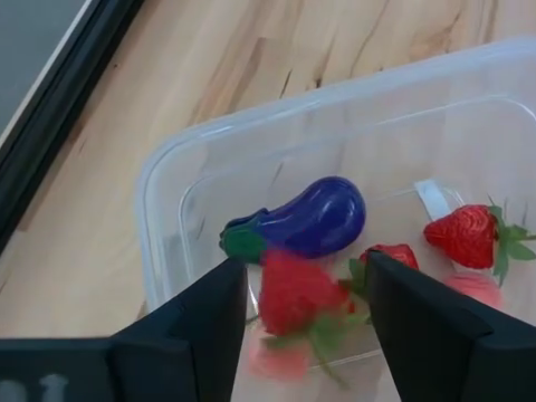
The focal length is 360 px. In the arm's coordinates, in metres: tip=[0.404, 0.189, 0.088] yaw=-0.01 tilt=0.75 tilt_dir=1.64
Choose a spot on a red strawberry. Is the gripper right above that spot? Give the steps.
Red strawberry: at (299, 293)
Where the gripper would land: (303, 297)
Gap right in the image ~ -0.001 m
Gap up in the image ~ 0.002 m
Image right, in the arm's axes = (cos(yaw), sin(yaw)) = (cos(-0.01), sin(-0.01)) = (1.000, -0.010)
Image up, in the arm's axes = (-sin(yaw), cos(yaw)) = (0.010, 1.000)
Move = gap right * image right + gap up * image up = -0.001 * (1.000, -0.010) + 0.002 * (0.010, 1.000) = (-0.001, 0.002) m
Goal = tip + move = (0.404, 0.189) + (-0.001, 0.002) = (0.403, 0.191) m
Length of the move = sqrt((-0.001)**2 + 0.002**2) = 0.002 m
Lined up (within 0.02 m)? 0.002 < 0.02, so yes
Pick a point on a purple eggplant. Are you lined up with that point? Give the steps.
Purple eggplant: at (310, 219)
Where the gripper would land: (303, 297)
Gap right in the image ~ 0.006 m
Gap up in the image ~ 0.037 m
Image right, in the arm's axes = (cos(yaw), sin(yaw)) = (cos(-0.01), sin(-0.01)) = (1.000, -0.010)
Image up, in the arm's axes = (-sin(yaw), cos(yaw)) = (0.010, 1.000)
Move = gap right * image right + gap up * image up = 0.006 * (1.000, -0.010) + 0.037 * (0.010, 1.000) = (0.006, 0.037) m
Goal = tip + move = (0.404, 0.189) + (0.006, 0.037) = (0.410, 0.226) m
Length of the move = sqrt(0.006**2 + 0.037**2) = 0.037 m
Lined up (within 0.02 m)? 0.037 >= 0.02, so no
